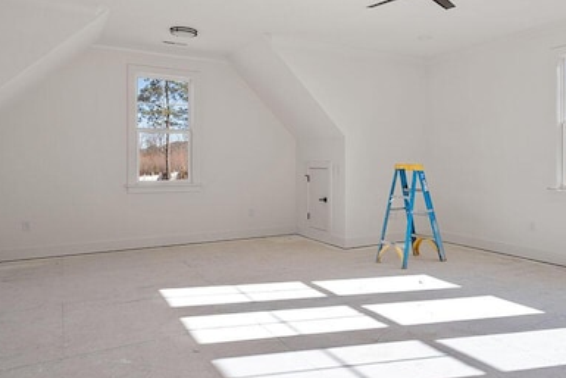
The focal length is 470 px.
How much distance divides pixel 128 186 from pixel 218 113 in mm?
1590

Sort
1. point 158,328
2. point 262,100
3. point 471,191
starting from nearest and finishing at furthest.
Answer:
1. point 158,328
2. point 471,191
3. point 262,100

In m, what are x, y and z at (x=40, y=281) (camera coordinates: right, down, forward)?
(-2.29, 0.88, 4.98)

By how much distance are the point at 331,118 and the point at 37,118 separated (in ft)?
11.8

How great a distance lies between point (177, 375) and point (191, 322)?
0.87m

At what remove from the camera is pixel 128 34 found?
591 cm

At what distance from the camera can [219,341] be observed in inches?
124

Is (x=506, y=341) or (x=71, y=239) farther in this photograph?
(x=71, y=239)

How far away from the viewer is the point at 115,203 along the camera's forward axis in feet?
21.7

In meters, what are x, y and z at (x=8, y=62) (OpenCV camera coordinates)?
(-2.38, -1.13, 4.50)

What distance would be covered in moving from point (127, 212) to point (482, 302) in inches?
189

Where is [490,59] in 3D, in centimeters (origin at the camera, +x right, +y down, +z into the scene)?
(267, -167, 564)

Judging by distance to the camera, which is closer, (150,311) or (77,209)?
(150,311)

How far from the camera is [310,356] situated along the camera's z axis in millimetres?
2822

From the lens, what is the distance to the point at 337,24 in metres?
5.21

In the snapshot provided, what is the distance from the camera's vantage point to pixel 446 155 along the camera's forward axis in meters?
6.42

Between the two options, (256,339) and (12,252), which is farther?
(12,252)

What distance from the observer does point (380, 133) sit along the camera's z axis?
21.4 feet

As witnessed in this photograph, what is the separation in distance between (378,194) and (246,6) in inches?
125

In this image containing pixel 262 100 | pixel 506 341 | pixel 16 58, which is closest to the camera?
pixel 506 341

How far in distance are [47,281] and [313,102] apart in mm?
3552

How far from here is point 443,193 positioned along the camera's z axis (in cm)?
649

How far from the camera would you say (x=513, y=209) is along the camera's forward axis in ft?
17.8
